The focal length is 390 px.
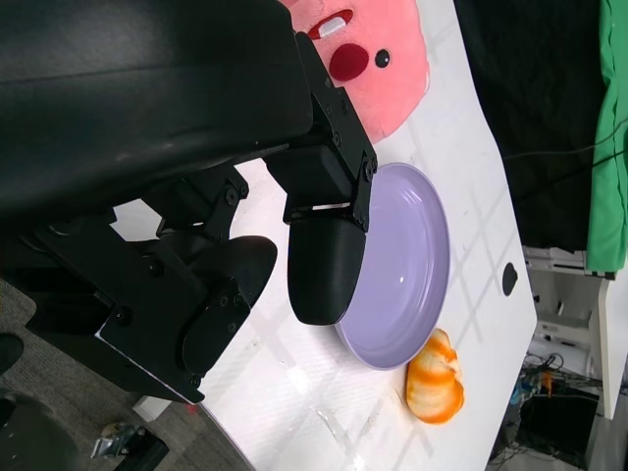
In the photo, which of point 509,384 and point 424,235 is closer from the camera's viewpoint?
point 424,235

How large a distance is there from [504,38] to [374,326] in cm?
65.9

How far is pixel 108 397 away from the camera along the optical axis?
0.860 meters

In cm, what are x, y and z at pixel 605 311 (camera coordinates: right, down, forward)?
(72.9, 19.4, 98.0)

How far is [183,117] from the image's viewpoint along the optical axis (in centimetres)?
6.2

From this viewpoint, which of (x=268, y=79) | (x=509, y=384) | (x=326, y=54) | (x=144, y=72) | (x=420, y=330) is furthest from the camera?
(x=509, y=384)

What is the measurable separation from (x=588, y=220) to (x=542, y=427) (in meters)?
1.793

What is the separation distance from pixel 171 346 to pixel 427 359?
0.398m

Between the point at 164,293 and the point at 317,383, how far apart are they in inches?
11.24

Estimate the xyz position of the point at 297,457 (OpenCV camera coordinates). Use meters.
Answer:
(-0.018, 0.190, 0.330)

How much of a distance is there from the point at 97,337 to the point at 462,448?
631mm

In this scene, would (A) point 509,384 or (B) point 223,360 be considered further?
(A) point 509,384

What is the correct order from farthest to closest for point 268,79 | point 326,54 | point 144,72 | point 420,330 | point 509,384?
point 509,384, point 420,330, point 326,54, point 268,79, point 144,72

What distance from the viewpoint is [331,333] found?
35.2 centimetres

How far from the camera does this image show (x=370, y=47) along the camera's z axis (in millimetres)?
235

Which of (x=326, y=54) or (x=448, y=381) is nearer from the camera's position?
(x=326, y=54)

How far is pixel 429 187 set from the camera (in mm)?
423

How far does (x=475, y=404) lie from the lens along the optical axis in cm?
59.6

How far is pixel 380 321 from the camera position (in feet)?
1.310

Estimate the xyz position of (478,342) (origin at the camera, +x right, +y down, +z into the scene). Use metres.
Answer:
(0.243, 0.165, 0.593)

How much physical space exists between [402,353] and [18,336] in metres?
0.752

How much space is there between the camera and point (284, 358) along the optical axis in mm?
313

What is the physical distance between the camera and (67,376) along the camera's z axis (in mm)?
802
